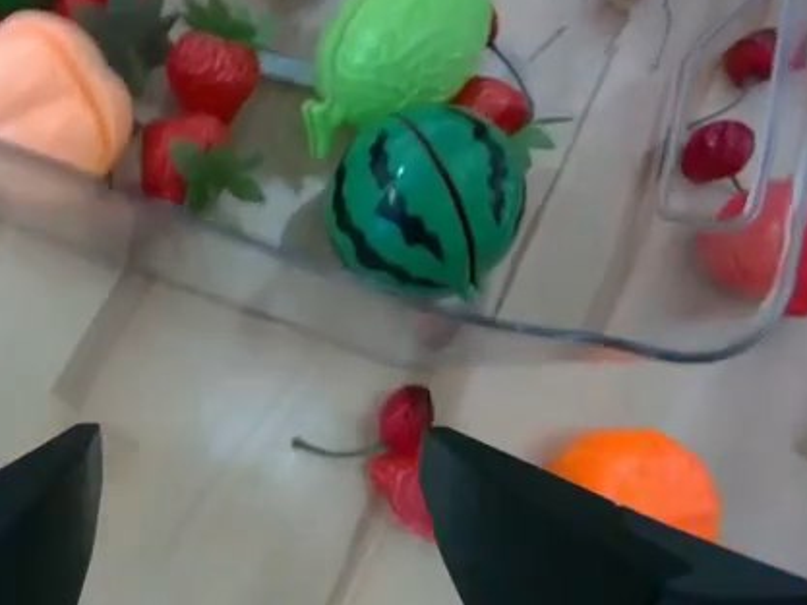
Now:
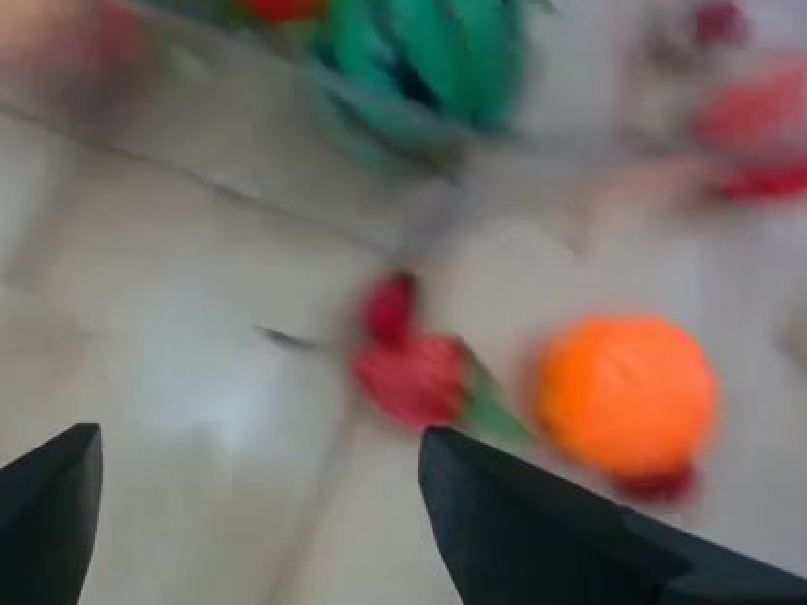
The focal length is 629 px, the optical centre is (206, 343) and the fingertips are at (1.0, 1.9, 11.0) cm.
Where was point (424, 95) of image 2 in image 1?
[428, 241]
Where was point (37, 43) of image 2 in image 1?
[93, 188]
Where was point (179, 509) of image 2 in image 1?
[210, 596]
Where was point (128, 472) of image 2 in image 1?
[163, 560]
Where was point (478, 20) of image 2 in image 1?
[471, 178]
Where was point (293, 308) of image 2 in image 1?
[313, 418]
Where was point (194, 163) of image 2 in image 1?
[232, 292]
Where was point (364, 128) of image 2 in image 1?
[379, 262]
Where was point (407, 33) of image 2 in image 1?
[408, 189]
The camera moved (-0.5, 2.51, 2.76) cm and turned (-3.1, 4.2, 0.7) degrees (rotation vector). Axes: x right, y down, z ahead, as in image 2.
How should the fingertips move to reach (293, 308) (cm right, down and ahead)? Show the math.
In image 1: (313, 418)
Lens distortion: small
Without the rotation = (313, 418) rotated by (3.1, -4.2, -0.7) degrees = (266, 382)
Shift in y = 382 - 308 = 74 px
Pixels from centre = 382 - 343 = 39 px
Depth = (focal length · move down - pixels from centre · move ahead) / shift = (629 · 2.51 - 39 · 2.76) / 74 = (1578.79 - 107.64) / 74 = 1471.15 / 74 = 19.9 cm
Right of the camera = (x - centre x) · depth / focal length = (293 - 206) · 19.9 / 629 = 2.8 cm
Down from the camera = (y - centre y) · depth / focal length = (308 - 343) · 19.9 / 629 = -1.1 cm
Offset = (right, down, depth) - fingertips = (2.8, -1.1, 19.9) - (1.0, 1.9, 11.0) = (1.8, -3.0, 8.9) cm
Would closing now pinch that exact spot? no
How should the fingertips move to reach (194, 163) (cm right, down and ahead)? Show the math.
In image 1: (232, 292)
Lens distortion: small
Without the rotation = (232, 292) rotated by (3.1, -4.2, -0.7) degrees = (185, 258)
Shift in y = 258 - 163 = 95 px
Pixels from centre = 258 - 343 = -85 px
Depth = (focal length · move down - pixels from centre · move ahead) / shift = (629 · 2.51 - (-85) · 2.76) / 95 = (1578.79 - (-234.6)) / 95 = 1813.39 / 95 = 19.1 cm
Right of the camera = (x - centre x) · depth / focal length = (194 - 206) · 19.1 / 629 = -0.4 cm
Down from the camera = (y - centre y) · depth / focal length = (163 - 343) · 19.1 / 629 = -5.5 cm
Offset = (right, down, depth) - fingertips = (-0.4, -5.5, 19.1) - (1.0, 1.9, 11.0) = (-1.4, -7.4, 8.1) cm
Would closing now pinch that exact spot? no
